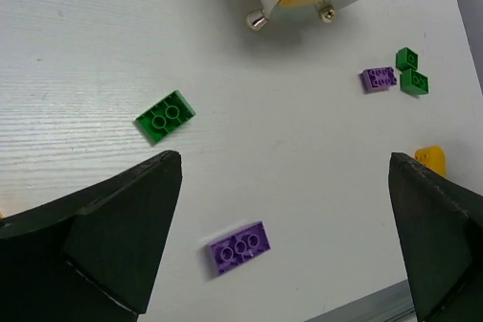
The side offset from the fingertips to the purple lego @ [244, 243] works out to 0.048m left.
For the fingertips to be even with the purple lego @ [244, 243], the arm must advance 0.062m.
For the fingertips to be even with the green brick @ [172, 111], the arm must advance 0.163m.
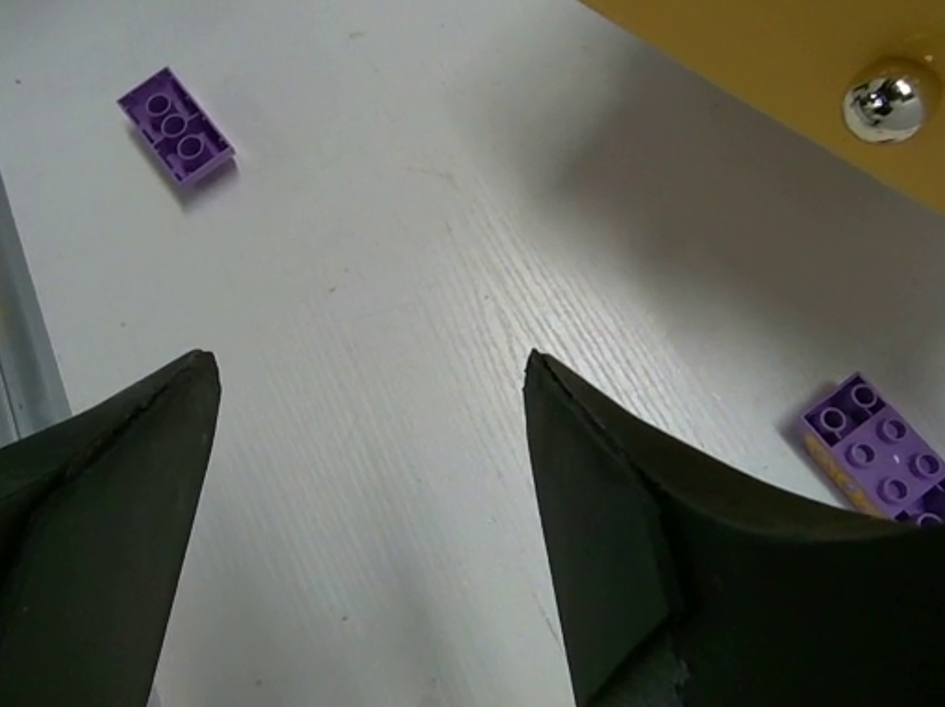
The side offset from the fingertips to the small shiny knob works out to 0.135m right.
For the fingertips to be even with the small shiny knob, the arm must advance 0.077m.
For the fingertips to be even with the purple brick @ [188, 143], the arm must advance 0.197m.
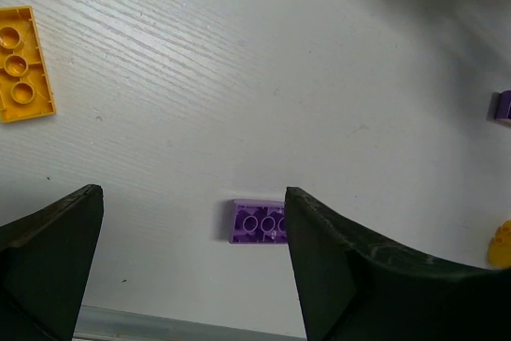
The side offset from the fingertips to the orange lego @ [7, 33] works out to 0.110m left.
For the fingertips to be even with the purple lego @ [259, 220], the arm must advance 0.061m.
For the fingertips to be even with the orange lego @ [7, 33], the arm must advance 0.106m.
